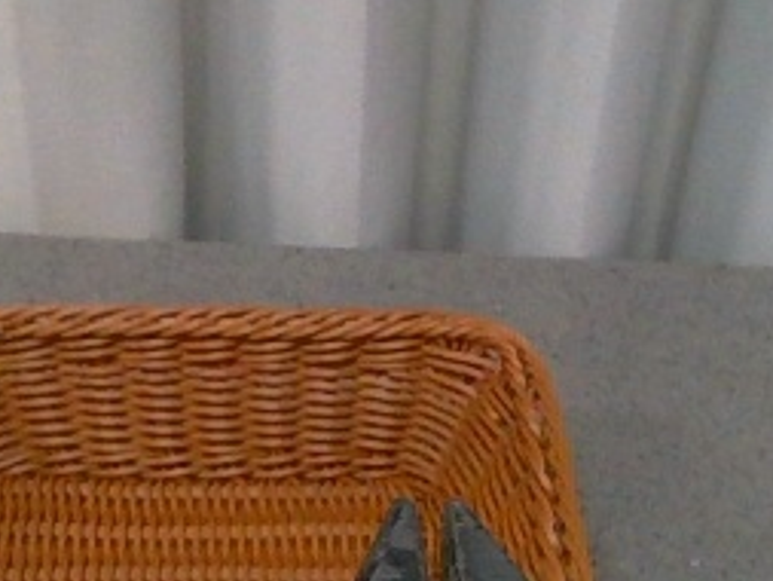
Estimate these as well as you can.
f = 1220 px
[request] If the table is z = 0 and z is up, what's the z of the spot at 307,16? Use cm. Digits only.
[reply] 12.6
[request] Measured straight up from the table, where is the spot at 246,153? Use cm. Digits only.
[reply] 4.5
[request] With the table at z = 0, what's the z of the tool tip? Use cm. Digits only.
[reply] 25.8
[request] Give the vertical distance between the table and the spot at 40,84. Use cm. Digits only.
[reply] 9.3
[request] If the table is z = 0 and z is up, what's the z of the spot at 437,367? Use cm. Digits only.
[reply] 5.7
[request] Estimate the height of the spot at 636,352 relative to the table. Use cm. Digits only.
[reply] 0.0
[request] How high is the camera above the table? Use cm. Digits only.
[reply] 33.0
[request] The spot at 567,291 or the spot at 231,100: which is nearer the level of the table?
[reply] spot at 567,291
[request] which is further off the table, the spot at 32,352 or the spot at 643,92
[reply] spot at 643,92
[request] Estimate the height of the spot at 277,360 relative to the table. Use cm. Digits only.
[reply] 5.8
